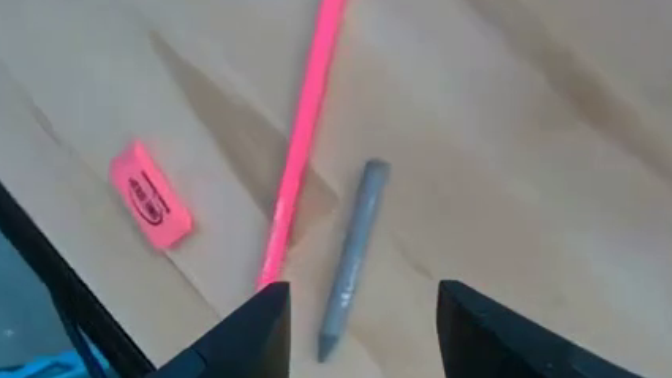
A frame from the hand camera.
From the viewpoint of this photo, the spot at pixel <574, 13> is 7 in away.
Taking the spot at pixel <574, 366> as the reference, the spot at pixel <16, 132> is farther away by 7 in.
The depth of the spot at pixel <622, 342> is 7 in.
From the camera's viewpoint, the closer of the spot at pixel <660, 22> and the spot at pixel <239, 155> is the spot at pixel <660, 22>.
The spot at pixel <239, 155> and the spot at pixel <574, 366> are 7 in apart.
